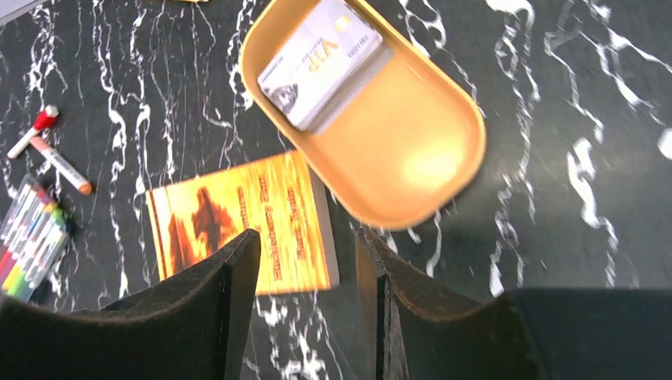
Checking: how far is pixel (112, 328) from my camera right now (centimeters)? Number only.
4
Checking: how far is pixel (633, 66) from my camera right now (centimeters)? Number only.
22
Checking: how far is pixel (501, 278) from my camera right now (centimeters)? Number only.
25
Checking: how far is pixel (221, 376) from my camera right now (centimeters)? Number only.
9
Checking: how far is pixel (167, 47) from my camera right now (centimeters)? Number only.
37
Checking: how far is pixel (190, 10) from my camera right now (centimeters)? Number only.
36
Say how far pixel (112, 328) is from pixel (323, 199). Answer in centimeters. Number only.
25
